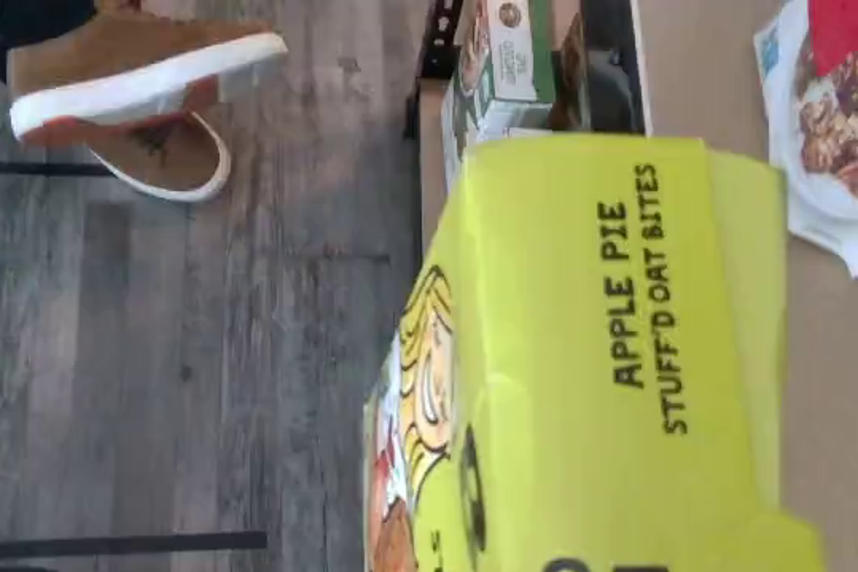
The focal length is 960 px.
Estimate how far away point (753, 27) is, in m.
0.421
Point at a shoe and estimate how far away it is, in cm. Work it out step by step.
Location: (131, 70)
Endpoints: (13, 96), (275, 33)
Size in the image = √((275 - 13)² + (96 - 33)²) = 269 px
Actual size ≈ 29.1 cm
Depth = focal length · actual size / size in the image = 960 · 29.1 / 269 = 103.9 cm
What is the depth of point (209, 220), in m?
1.182
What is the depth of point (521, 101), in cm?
93.7
